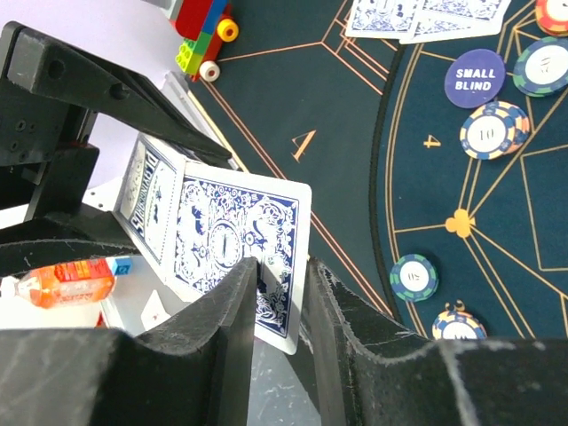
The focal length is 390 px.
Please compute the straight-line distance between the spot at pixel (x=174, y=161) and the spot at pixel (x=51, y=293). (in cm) 72
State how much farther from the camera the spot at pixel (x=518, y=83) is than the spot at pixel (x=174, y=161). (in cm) 10
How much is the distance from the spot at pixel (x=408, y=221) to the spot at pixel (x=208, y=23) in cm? 38
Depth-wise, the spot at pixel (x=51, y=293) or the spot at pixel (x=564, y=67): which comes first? spot at pixel (x=564, y=67)
